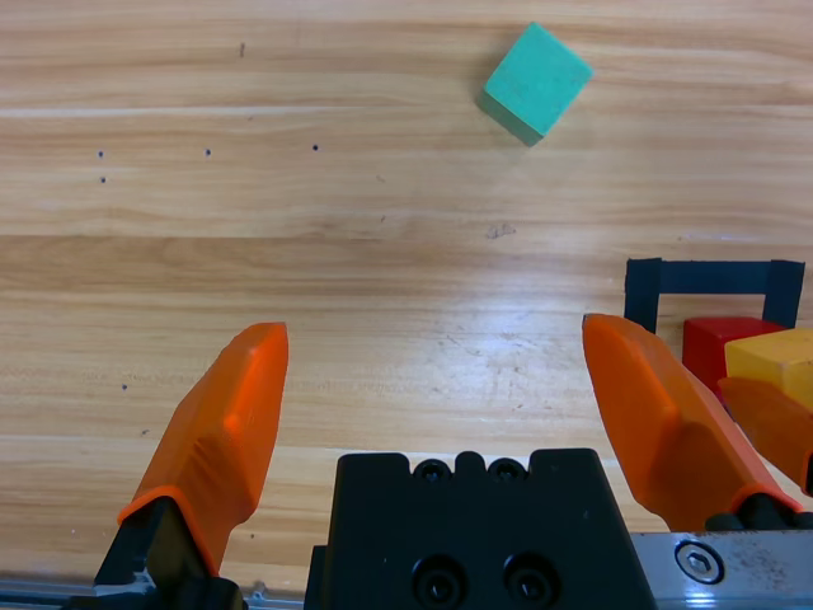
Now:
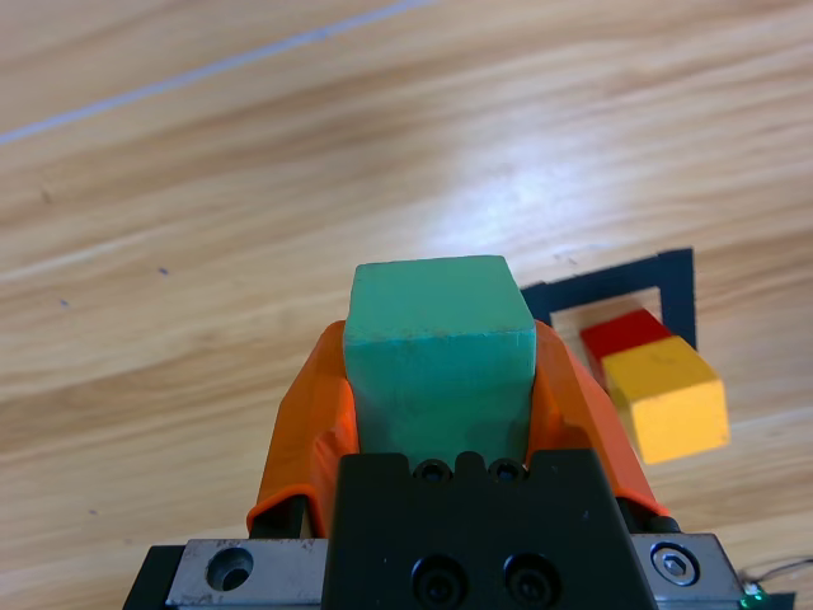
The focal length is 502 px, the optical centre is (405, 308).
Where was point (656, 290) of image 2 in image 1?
[762, 297]
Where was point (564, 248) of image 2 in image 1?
[689, 231]
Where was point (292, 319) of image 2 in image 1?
[416, 229]
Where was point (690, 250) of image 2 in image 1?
[803, 266]
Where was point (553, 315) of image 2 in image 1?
[662, 296]
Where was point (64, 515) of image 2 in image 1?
[93, 380]
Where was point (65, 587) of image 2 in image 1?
[51, 469]
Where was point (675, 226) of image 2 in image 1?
[794, 239]
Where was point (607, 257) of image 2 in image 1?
[725, 251]
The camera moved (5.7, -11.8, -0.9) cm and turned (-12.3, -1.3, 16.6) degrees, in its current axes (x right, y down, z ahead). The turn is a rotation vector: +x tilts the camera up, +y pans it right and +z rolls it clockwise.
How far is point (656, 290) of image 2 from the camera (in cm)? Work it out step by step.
Match in image 1: (762, 297)
Lens distortion: small
Without the rotation = (762, 297) rotated by (12.3, 1.3, -16.6) degrees = (763, 75)
Disparity in y = 75 - 290 = -215 px
Pixels from centre = 75 - 308 = -233 px
Depth = (focal length · move down - pixels from centre · move ahead) / disparity = (502 · (-11.8) - (-233) · (-0.9)) / (-215) = (-5923.6 - 209.7) / (-215) = -6133.3 / (-215) = 28.5 cm
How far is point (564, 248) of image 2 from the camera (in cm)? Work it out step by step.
Match in image 1: (689, 231)
Lens distortion: small
Without the rotation = (689, 231) rotated by (12.3, 1.3, -16.6) degrees = (674, 25)
Disparity in y = 25 - 248 = -223 px
Pixels from centre = 25 - 308 = -283 px
Depth = (focal length · move down - pixels from centre · move ahead) / disparity = (502 · (-11.8) - (-283) · (-0.9)) / (-223) = (-5923.6 - 254.7) / (-223) = -6178.3 / (-223) = 27.7 cm
